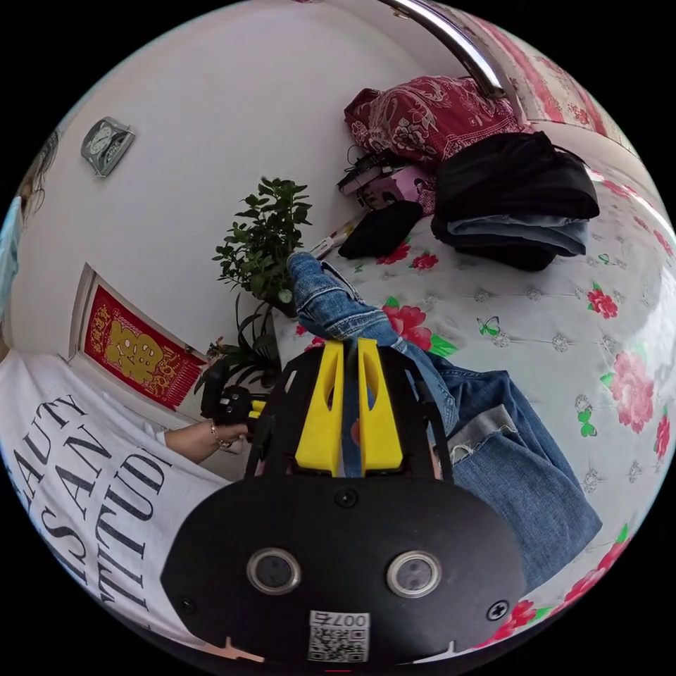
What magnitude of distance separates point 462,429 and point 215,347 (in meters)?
1.179

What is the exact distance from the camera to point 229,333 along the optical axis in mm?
1203

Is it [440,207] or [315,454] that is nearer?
[315,454]

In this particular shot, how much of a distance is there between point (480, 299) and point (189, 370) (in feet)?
6.239

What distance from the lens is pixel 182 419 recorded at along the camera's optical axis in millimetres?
1504

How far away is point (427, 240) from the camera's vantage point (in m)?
0.610

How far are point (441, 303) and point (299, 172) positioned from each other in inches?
39.80

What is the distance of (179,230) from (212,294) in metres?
0.430

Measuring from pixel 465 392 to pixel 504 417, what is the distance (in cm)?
7.8

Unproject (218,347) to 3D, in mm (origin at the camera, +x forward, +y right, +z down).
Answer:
(1036, -703, 19)

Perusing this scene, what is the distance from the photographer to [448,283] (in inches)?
18.08

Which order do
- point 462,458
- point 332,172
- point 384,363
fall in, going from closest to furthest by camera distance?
1. point 384,363
2. point 462,458
3. point 332,172

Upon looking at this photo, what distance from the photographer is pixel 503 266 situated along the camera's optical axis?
374mm

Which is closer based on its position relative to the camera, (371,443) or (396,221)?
(371,443)

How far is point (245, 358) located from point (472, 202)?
127.4 cm

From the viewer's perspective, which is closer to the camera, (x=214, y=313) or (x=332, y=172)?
(x=332, y=172)

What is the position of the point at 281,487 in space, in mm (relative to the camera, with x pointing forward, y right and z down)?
(46, -16, 41)

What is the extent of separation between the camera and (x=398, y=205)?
0.708 metres

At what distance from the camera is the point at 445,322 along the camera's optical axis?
407 millimetres

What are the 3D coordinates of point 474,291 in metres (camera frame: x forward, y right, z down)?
(0.397, 0.326, -0.125)

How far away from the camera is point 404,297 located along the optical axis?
1.726 feet

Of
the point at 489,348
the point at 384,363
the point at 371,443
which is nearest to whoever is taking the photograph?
the point at 371,443

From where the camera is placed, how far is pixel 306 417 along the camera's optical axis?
0.073m
